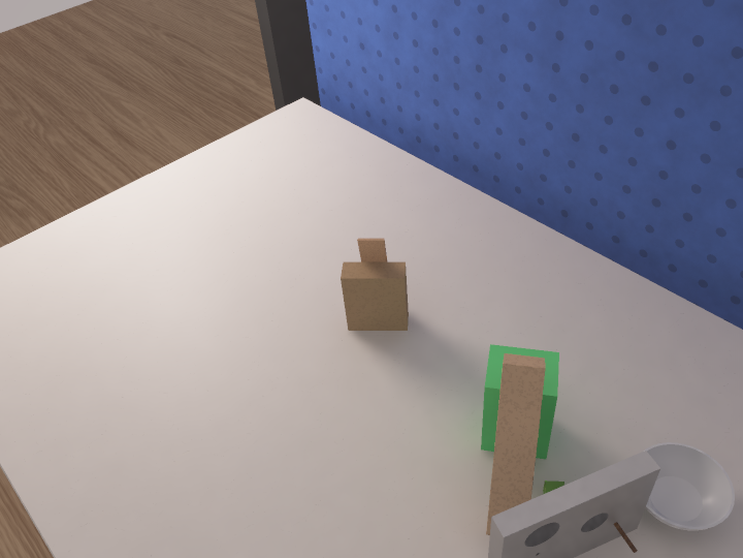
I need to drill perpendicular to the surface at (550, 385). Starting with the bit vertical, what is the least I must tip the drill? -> 0°
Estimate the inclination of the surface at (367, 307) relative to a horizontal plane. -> 90°
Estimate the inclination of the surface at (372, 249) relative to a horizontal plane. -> 76°
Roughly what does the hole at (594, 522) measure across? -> 1.4in
